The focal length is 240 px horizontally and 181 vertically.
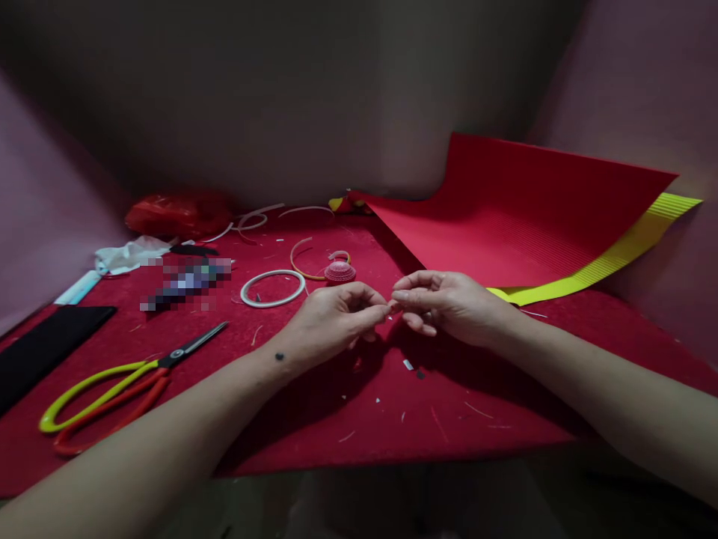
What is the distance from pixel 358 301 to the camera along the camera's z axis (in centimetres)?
24.0

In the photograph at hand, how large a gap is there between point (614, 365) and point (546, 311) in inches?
5.23

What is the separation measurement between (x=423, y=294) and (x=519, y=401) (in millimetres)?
150

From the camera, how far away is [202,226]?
1.577 feet

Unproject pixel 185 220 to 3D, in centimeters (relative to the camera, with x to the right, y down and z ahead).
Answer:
(-31.0, -11.7, 44.3)

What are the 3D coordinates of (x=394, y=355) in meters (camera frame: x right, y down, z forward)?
(0.037, 0.119, 0.248)

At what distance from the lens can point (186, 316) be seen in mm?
320

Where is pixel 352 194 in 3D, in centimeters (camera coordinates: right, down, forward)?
(-1.3, -22.3, 53.3)

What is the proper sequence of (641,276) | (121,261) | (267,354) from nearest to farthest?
(267,354) < (641,276) < (121,261)

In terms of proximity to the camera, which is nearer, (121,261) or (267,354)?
(267,354)

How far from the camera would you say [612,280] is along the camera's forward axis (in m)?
0.285

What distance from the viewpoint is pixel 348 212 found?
1.711 feet

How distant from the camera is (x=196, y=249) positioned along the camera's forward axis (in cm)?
44.5

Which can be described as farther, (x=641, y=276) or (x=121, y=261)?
(x=121, y=261)

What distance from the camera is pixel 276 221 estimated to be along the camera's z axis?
51.5 centimetres

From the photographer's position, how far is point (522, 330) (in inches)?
6.94

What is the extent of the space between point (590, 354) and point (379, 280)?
0.774 feet

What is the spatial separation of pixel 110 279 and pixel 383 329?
45.2 centimetres

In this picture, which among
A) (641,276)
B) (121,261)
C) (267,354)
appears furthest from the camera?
(121,261)

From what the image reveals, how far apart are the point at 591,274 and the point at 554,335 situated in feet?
0.659

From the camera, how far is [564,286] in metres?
0.299

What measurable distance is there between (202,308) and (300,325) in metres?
0.213

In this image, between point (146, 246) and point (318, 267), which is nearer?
point (318, 267)
